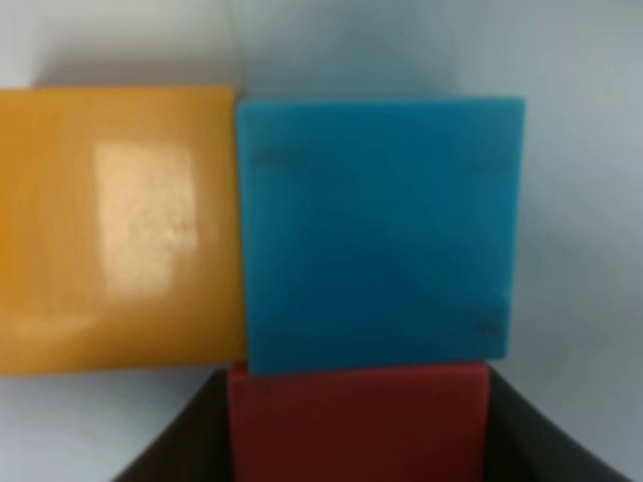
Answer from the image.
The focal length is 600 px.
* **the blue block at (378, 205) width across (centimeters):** 4.1
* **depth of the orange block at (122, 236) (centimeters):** 9.4
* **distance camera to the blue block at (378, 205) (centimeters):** 9.0
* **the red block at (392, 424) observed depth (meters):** 0.101
